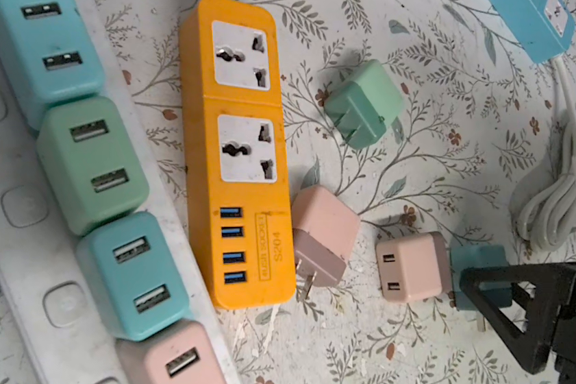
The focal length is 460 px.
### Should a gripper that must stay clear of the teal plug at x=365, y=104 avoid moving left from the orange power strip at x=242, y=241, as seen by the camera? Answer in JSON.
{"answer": "no"}

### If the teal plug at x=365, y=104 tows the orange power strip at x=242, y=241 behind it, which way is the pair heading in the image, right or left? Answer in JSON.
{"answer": "right"}

